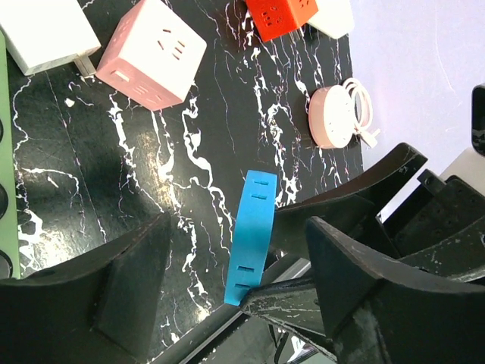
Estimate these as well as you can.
To slide the green power strip until it touches the blue plug block at (x=251, y=238), which way, left or right, must the green power strip be pushed as seen in the image? -> right
Swiping on a touchscreen showing this image from the blue plug block at (x=251, y=238) straight over to the pink block at (x=152, y=57), would the swipe go right or left? -> left
Moving the green power strip which way, left or right, would make it more off-centre in the picture? -> left
If you convert top-origin pixel y to y-up coordinates using y' = height - y, which has the smaller y', the pink block at (x=152, y=57) or the green power strip? -> the green power strip
In 'the blue plug block at (x=251, y=238) is ___ the camera than the green power strip', which phrase, farther from or closer to, would make the sentence wrong? -> farther from
To back away from the pink block at (x=152, y=57), should the gripper move toward the right or left side of the image? -> right
